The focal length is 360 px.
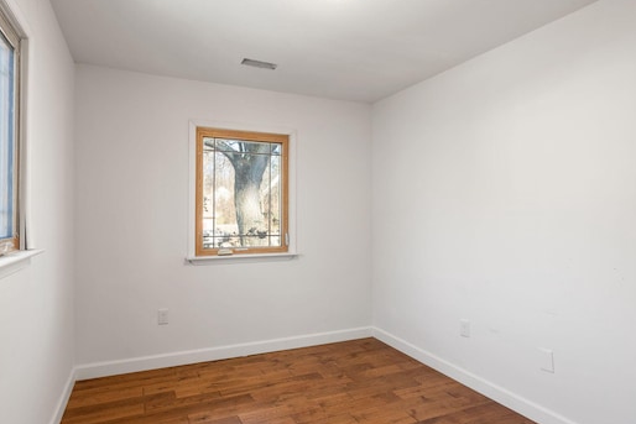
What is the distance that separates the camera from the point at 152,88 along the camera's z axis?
292 centimetres

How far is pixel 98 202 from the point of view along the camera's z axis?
272 cm

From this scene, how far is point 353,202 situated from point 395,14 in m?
1.94

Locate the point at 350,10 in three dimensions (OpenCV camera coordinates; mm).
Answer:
(179, -1157, 2118)

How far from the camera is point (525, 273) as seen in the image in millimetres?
2485

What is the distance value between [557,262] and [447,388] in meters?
1.21

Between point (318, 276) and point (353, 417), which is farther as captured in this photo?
point (318, 276)

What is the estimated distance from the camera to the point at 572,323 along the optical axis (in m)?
2.23

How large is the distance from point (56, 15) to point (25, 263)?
4.96 feet

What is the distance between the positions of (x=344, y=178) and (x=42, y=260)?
268cm

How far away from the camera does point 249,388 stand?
2.64m

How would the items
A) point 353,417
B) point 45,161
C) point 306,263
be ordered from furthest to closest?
point 306,263 → point 353,417 → point 45,161

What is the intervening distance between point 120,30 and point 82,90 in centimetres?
76

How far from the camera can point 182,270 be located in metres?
3.01

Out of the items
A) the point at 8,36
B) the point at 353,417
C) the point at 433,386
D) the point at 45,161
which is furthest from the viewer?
the point at 433,386

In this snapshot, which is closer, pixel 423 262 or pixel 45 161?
pixel 45 161

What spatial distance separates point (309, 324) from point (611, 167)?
8.49 ft

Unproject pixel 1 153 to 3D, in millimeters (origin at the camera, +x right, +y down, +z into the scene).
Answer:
(-1237, -228, 1318)

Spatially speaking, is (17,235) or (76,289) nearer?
(17,235)

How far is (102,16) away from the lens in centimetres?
206

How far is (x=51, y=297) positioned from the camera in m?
1.94

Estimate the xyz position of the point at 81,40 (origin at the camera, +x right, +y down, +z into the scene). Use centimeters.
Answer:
(-159, -115, 232)

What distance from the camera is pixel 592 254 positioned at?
7.09 feet
